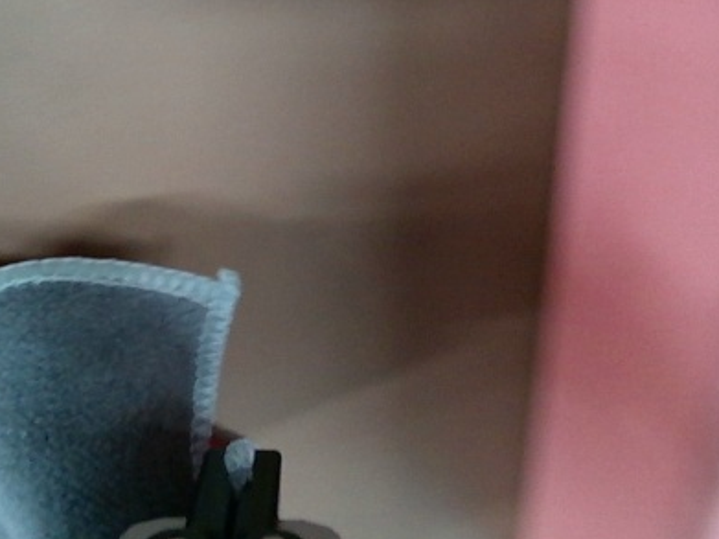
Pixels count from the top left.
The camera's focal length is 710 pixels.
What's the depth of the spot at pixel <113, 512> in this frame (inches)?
The spot at pixel <113, 512> sits about 5.8 inches away.
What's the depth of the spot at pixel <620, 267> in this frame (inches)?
The spot at pixel <620, 267> sits about 7.9 inches away.
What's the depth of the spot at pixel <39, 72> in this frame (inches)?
The spot at pixel <39, 72> sits about 6.7 inches away.
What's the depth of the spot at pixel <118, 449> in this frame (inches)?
The spot at pixel <118, 449> sits about 6.0 inches away.
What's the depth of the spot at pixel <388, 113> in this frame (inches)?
The spot at pixel <388, 113> sits about 7.8 inches away.
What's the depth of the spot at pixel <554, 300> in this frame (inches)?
The spot at pixel <554, 300> sits about 9.6 inches away.
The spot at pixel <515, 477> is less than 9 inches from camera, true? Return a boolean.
false
